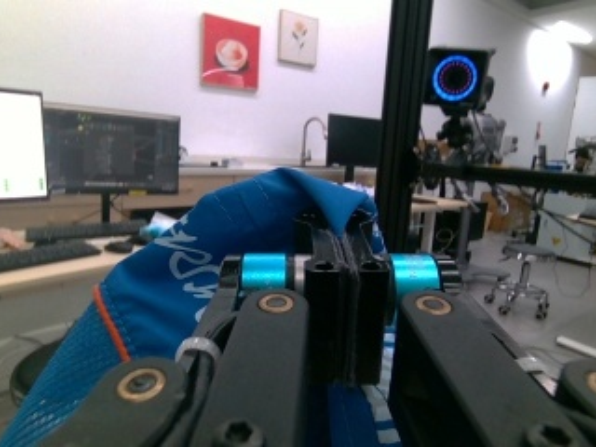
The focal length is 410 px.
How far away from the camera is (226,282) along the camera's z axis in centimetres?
9.0

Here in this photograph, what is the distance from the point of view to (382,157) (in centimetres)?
111.1

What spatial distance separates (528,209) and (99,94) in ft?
15.825

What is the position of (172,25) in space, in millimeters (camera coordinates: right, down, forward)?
(-862, -1361, 2744)

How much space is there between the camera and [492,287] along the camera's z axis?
3129mm

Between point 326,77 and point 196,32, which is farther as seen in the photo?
point 326,77

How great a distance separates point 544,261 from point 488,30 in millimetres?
2839

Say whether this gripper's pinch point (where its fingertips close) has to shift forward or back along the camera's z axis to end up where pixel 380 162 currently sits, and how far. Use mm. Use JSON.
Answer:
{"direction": "forward", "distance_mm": 1007}

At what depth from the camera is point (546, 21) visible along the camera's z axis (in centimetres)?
549.5

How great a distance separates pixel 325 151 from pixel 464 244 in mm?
1445

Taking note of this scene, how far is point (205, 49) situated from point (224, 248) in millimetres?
3128

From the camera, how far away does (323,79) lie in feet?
11.731

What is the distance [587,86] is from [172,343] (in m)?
7.861

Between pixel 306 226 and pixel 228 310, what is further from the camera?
pixel 306 226

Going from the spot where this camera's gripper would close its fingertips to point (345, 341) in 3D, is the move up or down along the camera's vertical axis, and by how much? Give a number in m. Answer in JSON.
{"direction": "down", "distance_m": 0.019}

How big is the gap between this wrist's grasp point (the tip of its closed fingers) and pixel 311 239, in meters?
0.005

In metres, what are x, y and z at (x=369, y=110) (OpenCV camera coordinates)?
(0.700, -1.102, 3.965)

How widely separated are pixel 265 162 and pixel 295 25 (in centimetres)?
118.0

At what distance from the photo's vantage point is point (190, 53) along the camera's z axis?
2.863 m

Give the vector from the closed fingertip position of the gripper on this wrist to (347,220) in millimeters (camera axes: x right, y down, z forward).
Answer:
(7, -8, 4)

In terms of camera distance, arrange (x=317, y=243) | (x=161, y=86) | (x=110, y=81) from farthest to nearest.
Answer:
(x=161, y=86) > (x=110, y=81) > (x=317, y=243)

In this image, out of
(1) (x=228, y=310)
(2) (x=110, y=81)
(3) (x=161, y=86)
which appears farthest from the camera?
(3) (x=161, y=86)

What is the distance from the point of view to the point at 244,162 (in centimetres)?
288.9

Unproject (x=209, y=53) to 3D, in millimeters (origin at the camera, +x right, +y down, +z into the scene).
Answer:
(-650, -1252, 2950)

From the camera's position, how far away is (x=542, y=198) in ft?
15.170

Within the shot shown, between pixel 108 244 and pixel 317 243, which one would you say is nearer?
pixel 317 243

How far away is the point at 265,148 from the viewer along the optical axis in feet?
11.043
